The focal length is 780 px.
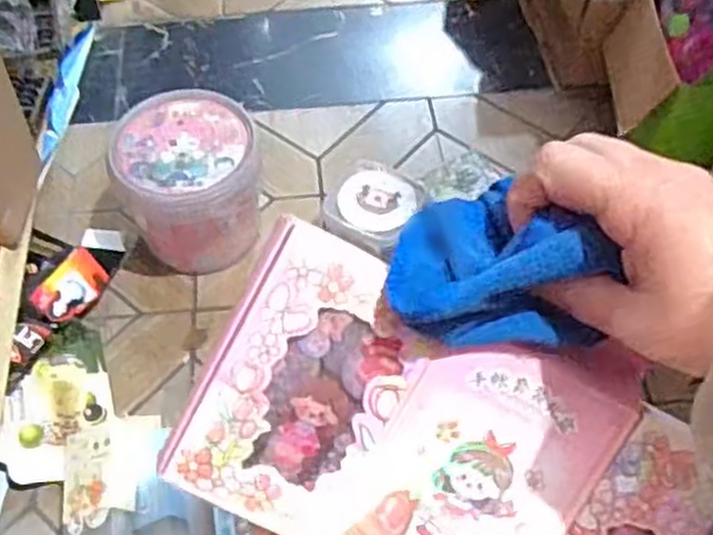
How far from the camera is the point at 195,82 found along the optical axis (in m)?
1.014

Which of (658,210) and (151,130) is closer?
(658,210)

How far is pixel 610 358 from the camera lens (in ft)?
1.159

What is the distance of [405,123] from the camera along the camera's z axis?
38.65 inches

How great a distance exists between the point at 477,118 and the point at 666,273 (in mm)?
725

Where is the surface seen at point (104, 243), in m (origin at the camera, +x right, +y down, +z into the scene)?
(-0.276, -0.026, 0.842)

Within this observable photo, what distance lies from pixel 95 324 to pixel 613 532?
0.586m

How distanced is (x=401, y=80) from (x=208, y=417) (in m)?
0.770

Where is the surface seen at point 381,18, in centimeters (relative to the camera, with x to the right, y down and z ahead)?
(3.1, -33.7, 109.7)

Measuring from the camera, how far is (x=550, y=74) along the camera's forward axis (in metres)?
1.016

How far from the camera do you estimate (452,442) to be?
1.152 feet

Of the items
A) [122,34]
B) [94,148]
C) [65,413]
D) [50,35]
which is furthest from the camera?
[122,34]

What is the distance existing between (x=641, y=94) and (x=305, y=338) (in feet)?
2.046

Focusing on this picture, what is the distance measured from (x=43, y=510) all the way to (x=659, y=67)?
0.728 m

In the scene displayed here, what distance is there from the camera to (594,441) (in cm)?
36.0

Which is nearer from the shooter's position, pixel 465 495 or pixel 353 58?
pixel 465 495

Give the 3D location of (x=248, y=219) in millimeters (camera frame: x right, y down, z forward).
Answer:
(-113, -49, 810)

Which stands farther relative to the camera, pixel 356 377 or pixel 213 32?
pixel 213 32

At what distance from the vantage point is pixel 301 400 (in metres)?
0.338

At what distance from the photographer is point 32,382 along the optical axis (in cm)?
73.9

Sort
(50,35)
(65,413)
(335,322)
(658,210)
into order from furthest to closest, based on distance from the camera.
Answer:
1. (50,35)
2. (65,413)
3. (335,322)
4. (658,210)

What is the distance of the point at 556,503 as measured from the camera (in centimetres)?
36.2

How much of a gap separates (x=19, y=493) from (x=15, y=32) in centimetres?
47.3
